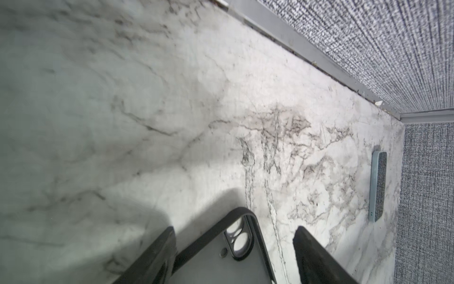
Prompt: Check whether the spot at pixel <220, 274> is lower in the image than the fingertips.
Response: Yes.

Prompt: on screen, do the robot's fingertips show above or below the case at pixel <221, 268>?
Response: In the photo, the robot's fingertips are above the case at pixel <221, 268>.

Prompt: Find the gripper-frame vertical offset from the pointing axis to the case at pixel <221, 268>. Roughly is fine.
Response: From the hand camera's perspective, the case at pixel <221, 268> is offset from the gripper centerline by 38 mm down.

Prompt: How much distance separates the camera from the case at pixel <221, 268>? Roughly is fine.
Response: The camera is separated from the case at pixel <221, 268> by 115 mm.

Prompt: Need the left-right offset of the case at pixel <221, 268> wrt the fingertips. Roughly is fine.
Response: The lateral shift required before the jaws line up with the case at pixel <221, 268> is 8 mm to the left.

